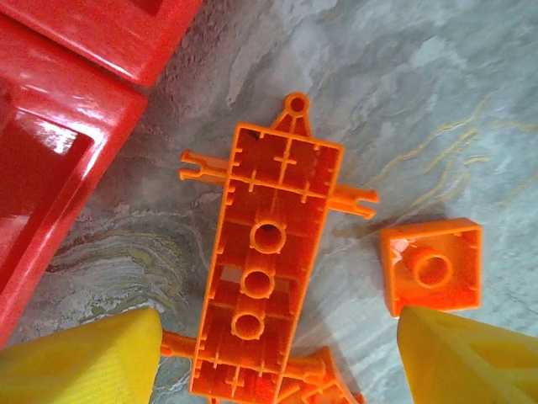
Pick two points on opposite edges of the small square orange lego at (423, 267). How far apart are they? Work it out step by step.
Real size ≈ 3.3 cm
Edge pixels: (383, 272), (482, 261)
Size in the image = √((482 - 383)² + (272 - 261)²) = 100 px
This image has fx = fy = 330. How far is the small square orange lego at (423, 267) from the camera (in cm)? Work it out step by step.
Distance from the camera = focal length × real size / size in the image = 330 × 3.3 / 100 = 10.9 cm
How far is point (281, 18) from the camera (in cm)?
10.6
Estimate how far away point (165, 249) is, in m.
0.127
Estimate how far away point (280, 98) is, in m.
0.113
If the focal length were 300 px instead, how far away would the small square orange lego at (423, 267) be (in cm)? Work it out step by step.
Distance from the camera = focal length × real size / size in the image = 300 × 3.3 / 100 = 9.9 cm
